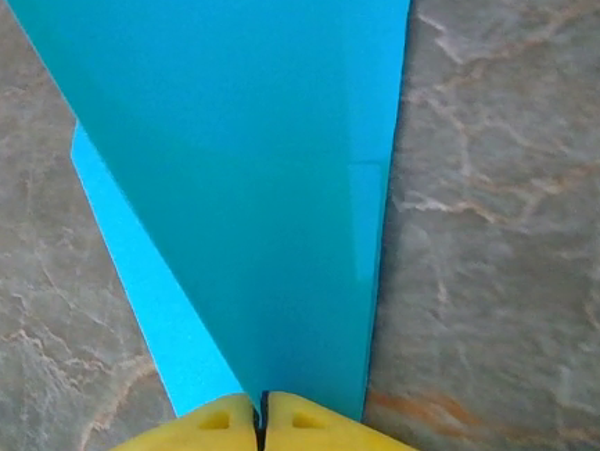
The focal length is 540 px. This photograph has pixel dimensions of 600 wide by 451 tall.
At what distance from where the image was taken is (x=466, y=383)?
3.24 inches

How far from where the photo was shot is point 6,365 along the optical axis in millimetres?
156

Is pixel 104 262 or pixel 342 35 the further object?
pixel 104 262

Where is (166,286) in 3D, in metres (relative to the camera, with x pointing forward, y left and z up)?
(0.119, 0.030, -0.013)

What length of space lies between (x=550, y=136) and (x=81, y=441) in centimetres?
12.5

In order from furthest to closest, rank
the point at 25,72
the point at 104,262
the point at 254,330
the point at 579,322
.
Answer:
the point at 25,72
the point at 104,262
the point at 254,330
the point at 579,322

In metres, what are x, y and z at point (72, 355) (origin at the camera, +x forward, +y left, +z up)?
(0.138, 0.059, -0.034)

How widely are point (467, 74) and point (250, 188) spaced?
1.60 inches

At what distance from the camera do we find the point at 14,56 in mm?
171

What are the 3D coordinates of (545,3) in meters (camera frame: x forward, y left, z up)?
(0.081, -0.036, 0.033)

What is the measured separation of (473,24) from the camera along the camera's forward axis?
87 millimetres

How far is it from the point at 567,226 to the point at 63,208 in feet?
0.407

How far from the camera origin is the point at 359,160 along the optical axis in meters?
0.092

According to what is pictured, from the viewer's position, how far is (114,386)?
0.127 m

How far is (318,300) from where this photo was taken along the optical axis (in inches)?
3.64

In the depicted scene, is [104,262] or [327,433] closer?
[327,433]

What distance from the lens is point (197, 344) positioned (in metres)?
0.112

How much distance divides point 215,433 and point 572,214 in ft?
0.191

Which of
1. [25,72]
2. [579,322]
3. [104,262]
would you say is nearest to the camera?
[579,322]

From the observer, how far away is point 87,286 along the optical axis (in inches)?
5.38

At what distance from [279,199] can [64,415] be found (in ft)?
0.293

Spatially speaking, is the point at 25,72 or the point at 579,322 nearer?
the point at 579,322

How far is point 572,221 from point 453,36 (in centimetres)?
3.5
